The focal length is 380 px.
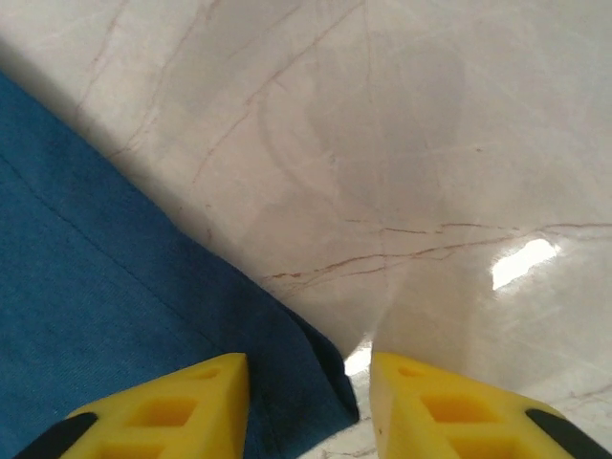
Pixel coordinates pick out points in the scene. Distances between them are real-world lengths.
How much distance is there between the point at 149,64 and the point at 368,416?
99 mm

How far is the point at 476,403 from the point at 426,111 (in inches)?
2.16

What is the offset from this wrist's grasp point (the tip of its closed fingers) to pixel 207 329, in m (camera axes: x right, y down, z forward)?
(-0.025, -0.011, 0.001)

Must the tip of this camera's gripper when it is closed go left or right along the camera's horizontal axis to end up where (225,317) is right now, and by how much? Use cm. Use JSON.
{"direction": "left", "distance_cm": 2.0}

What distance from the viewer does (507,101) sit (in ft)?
0.22

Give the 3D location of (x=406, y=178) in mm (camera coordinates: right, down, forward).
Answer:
(21, -11, 76)

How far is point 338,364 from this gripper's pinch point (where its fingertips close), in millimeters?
8

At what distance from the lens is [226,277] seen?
3.54 inches

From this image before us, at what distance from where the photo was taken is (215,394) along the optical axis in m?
0.07

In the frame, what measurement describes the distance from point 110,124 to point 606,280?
0.364 feet

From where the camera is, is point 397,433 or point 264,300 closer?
point 397,433

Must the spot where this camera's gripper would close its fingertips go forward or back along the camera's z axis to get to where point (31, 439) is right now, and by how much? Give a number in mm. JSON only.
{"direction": "forward", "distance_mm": 29}

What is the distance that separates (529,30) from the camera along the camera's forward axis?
6.4 centimetres

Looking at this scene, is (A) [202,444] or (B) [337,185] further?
(B) [337,185]

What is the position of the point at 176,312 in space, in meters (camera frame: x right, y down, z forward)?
(-0.031, 0.020, 0.093)

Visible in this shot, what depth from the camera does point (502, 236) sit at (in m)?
0.08

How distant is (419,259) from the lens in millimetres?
81

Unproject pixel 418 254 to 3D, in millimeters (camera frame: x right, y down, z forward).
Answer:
(25, 5, 81)

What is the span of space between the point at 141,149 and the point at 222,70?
2.7 cm

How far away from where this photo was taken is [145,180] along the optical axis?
88 mm

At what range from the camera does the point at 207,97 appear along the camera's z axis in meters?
0.08

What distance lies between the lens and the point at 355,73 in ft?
0.23

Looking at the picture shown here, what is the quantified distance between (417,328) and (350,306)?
1.6 cm

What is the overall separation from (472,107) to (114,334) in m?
0.10
